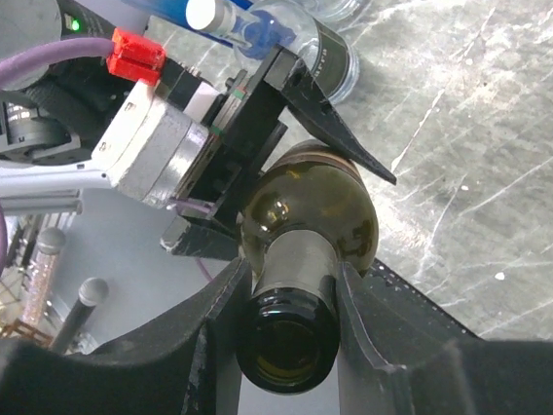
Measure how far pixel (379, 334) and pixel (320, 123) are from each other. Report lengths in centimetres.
18.7cm

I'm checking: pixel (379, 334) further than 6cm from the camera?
Yes

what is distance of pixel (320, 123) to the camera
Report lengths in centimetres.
24.9cm

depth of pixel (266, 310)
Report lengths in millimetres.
116mm

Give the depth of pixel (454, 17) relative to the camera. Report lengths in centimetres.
47.1cm

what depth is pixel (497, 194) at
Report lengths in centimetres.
45.4cm

